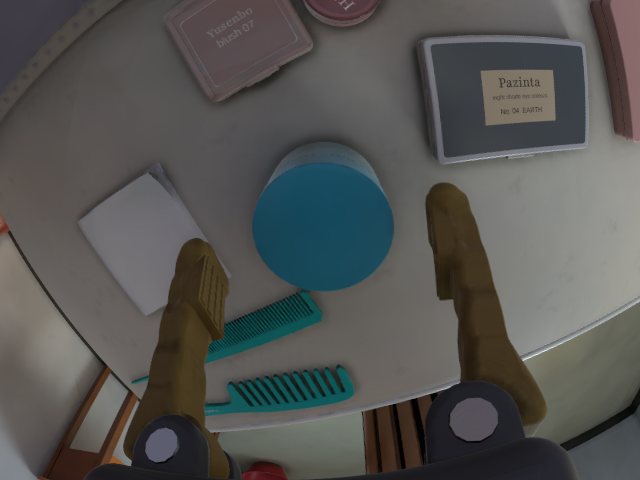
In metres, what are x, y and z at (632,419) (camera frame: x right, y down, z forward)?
(2.715, 1.559, 1.616)

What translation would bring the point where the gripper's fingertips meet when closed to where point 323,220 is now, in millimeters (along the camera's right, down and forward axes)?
(2, -8, -2)

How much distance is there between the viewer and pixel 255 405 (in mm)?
264

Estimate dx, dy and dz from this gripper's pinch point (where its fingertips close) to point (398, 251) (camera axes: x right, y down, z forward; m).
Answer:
(0.047, 0.007, 0.058)

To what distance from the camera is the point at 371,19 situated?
0.135 meters

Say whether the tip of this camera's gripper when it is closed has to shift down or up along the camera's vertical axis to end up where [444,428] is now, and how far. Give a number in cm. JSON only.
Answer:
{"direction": "down", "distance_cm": 3.3}

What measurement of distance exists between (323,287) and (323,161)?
0.188 ft

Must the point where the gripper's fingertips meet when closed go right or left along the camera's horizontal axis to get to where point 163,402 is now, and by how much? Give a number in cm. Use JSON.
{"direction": "left", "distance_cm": 4.0}

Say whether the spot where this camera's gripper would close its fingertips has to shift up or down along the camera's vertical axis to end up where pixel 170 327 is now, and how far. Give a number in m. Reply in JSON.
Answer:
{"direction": "down", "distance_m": 0.028}

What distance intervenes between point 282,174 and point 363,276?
57 mm

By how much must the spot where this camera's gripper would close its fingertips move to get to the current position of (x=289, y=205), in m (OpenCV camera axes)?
(-0.012, -0.014, -0.005)

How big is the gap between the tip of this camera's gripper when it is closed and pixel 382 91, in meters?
0.083

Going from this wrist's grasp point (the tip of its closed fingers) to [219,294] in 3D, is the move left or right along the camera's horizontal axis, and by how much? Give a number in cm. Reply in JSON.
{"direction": "left", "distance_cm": 4.0}

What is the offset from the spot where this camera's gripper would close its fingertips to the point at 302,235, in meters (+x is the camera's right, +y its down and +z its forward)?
(-0.007, -0.002, 0.001)

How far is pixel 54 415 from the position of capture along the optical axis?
0.904m

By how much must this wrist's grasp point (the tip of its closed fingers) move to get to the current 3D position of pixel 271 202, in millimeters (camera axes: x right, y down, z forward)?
(-19, -15, -5)

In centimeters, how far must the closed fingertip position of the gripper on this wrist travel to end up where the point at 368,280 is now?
7.9

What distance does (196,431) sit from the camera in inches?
2.37

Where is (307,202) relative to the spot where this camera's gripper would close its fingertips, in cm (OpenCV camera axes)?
(-0.5, -1.5, -0.6)

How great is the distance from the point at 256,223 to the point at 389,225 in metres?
0.055
